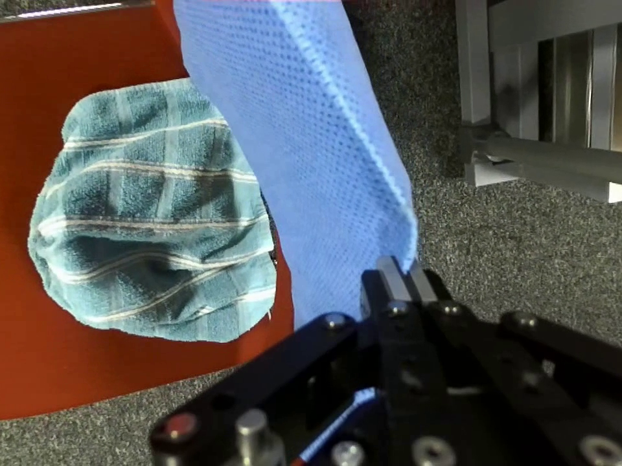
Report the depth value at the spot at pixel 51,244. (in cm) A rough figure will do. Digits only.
39
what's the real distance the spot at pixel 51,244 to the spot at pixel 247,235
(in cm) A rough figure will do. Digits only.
20
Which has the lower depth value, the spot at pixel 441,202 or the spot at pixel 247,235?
spot at pixel 247,235
